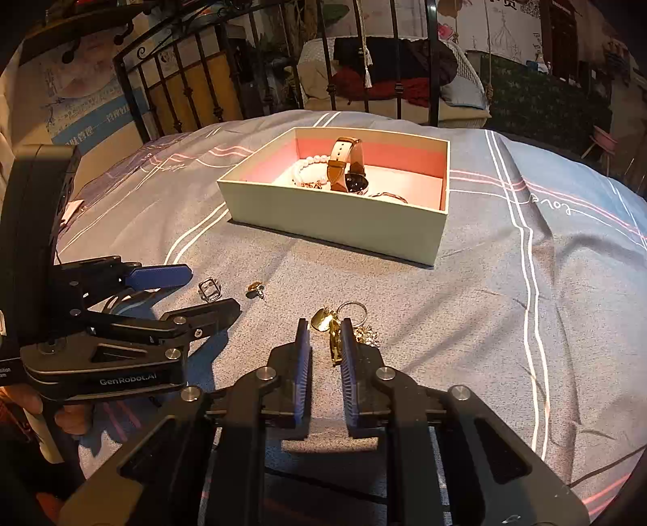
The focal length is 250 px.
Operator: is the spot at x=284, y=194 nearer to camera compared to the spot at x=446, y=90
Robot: yes
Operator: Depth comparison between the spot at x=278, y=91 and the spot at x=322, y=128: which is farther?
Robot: the spot at x=278, y=91
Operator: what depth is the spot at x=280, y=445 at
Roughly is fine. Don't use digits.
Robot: ten centimetres
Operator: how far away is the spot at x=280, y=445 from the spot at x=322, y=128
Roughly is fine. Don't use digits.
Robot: thirty-one centimetres
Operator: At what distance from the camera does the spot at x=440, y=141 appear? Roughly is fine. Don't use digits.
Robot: twenty-three centimetres
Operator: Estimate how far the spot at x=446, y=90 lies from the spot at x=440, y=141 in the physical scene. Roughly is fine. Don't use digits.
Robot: one hundred twenty-six centimetres
